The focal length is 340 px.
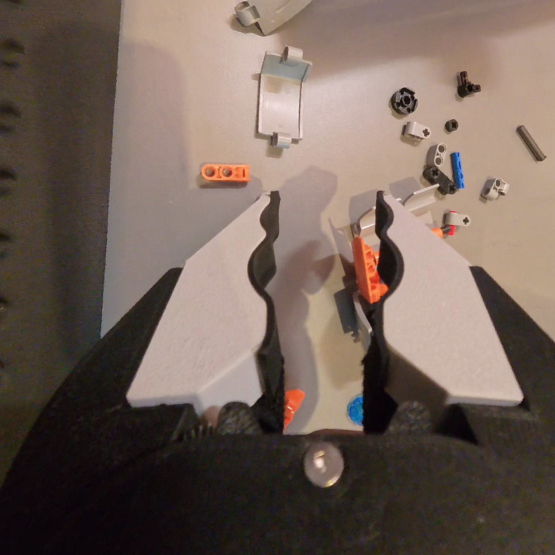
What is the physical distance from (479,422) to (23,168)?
0.536ft

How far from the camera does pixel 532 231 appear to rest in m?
0.224

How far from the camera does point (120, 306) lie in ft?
0.567

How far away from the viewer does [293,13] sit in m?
0.157

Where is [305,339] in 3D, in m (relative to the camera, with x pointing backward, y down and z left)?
(-0.198, 0.033, -0.018)

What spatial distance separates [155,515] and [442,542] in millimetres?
37

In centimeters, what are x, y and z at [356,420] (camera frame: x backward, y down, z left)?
(-21.0, 8.2, -4.9)

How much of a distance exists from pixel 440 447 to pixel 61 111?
0.162 metres

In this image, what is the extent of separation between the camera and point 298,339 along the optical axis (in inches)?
7.75

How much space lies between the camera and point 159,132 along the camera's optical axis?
0.532ft

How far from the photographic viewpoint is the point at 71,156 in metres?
0.140

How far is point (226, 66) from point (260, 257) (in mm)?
120

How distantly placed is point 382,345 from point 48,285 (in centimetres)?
13.1

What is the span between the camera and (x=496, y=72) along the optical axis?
19.6cm

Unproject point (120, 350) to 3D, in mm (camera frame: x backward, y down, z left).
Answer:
(-78, 14, 30)

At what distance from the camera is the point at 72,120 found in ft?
0.450

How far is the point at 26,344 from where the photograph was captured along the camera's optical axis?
0.149m
